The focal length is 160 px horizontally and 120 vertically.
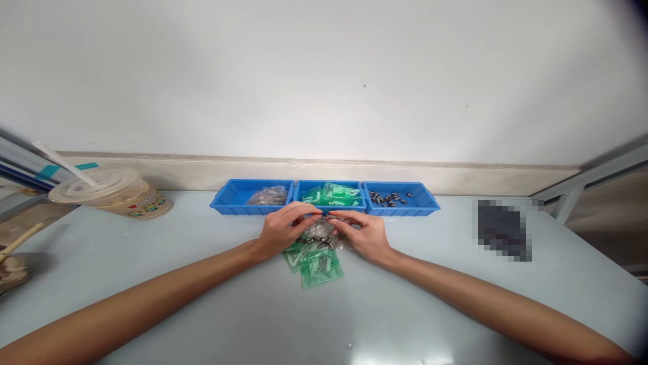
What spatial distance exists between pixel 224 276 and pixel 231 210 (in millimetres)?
144

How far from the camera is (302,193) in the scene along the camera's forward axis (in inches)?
15.33

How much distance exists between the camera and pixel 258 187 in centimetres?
37.9

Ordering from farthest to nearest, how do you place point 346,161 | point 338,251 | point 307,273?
point 346,161 > point 338,251 > point 307,273

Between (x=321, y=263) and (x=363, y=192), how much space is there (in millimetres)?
189

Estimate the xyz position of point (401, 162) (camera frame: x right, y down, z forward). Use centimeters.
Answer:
(15.4, -5.0, 34.6)

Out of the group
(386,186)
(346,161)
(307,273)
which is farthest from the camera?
(386,186)

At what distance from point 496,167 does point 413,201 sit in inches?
8.09

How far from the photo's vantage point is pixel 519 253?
0.289 m

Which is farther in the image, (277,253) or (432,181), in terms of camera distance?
(432,181)

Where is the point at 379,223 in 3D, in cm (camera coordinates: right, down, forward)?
(7.6, 8.8, 24.7)

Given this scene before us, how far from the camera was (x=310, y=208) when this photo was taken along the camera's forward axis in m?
0.246

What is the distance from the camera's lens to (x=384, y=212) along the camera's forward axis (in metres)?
0.342

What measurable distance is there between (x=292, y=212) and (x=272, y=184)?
0.169 m

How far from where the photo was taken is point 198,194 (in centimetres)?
39.3

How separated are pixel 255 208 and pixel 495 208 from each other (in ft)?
1.992

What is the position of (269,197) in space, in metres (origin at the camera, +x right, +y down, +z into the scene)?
(-0.130, 0.048, 0.338)

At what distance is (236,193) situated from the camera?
0.366 metres

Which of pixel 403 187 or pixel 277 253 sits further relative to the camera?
pixel 403 187

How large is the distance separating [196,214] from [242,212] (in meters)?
0.159

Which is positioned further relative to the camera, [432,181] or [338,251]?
[432,181]

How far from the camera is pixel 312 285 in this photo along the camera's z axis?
0.239 meters

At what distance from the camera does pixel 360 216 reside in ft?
0.834
